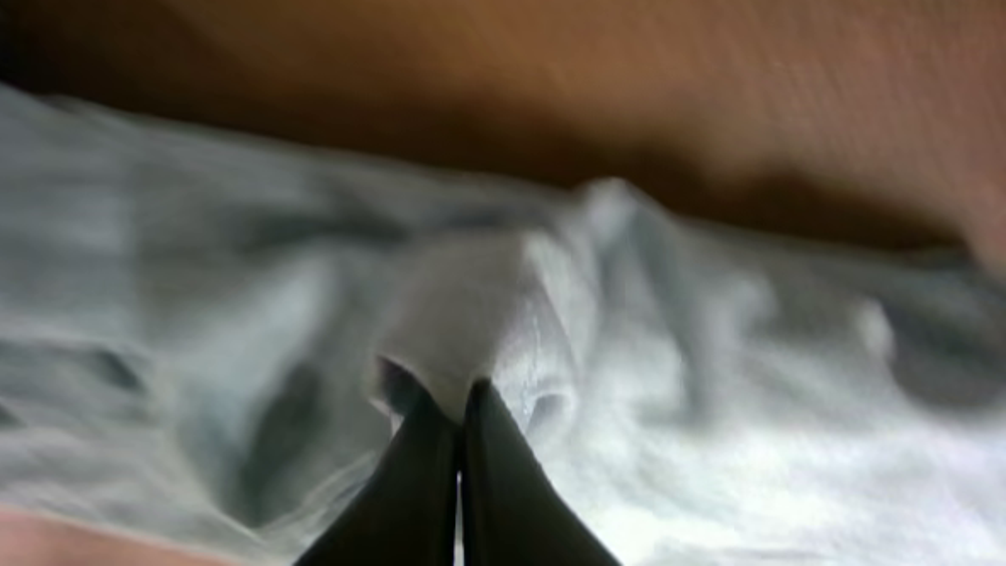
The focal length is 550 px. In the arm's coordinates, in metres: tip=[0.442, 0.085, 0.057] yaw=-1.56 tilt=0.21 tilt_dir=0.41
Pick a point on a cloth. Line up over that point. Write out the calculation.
Cloth: pixel (192, 279)
Spot straight below the gripper: (476, 327)
Offset right in the picture ≈ -0.075 m
Offset up in the picture ≈ 0.016 m
Picture right, in the arm's axes = (cos(yaw), sin(yaw)) = (cos(-1.56), sin(-1.56)) = (0.011, -1.000)
Picture up, in the arm's axes = (-sin(yaw), cos(yaw)) = (1.000, 0.011)
Move = offset right * picture right + offset up * picture up = -0.075 * (0.011, -1.000) + 0.016 * (1.000, 0.011) = (0.015, 0.075) m
New position = tip + move = (0.442, 0.085) + (0.015, 0.075) = (0.457, 0.160) m
Distance to move = sqrt(0.015^2 + 0.075^2) = 0.076 m
Already lined up (within 0.02 m)? 0.076 >= 0.02, so no
